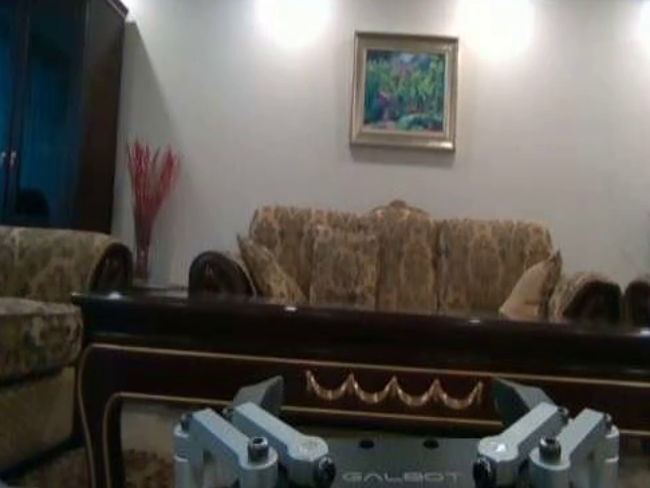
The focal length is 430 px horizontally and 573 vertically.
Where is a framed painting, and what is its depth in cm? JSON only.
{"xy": [404, 91], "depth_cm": 326.1}
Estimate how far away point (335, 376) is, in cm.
112.0
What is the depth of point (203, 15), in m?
3.36
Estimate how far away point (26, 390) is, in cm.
146.2
